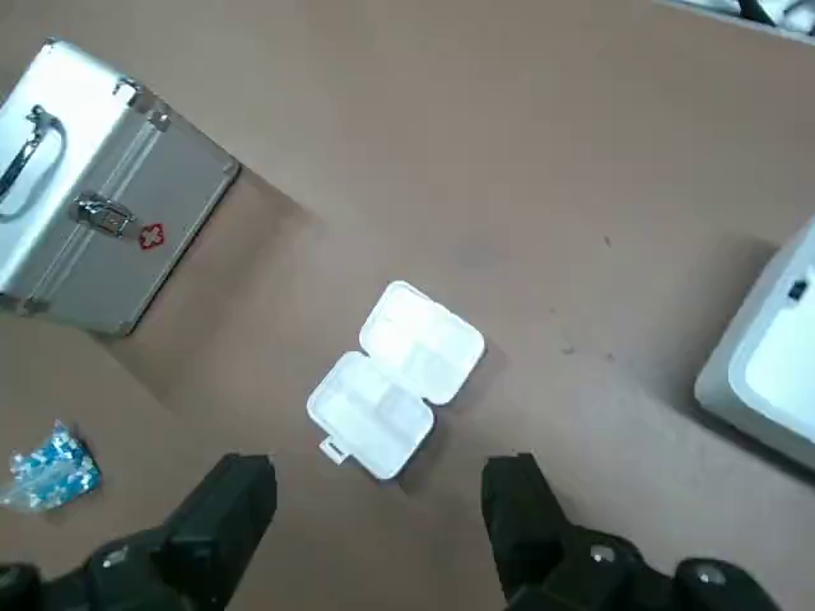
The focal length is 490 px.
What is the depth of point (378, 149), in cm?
52.8
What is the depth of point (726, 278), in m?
0.394
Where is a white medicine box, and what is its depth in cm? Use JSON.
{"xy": [396, 381], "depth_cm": 44.7}
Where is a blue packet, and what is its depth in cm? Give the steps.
Position in the image: (52, 463)
Endpoints: (26, 453), (65, 503)
Span in pixels = sqrt((65 - 26)**2 + (503 - 453)**2) = 63 px
Physical span ~ 7.2 cm
Distance from the camera = focal length * physical span / span in pixels = 490 * 7.2 / 63 = 56.0 cm
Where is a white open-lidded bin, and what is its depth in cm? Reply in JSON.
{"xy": [771, 369], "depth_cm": 28.1}
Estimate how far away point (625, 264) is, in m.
0.421
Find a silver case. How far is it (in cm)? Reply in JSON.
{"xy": [94, 192], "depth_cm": 45.5}
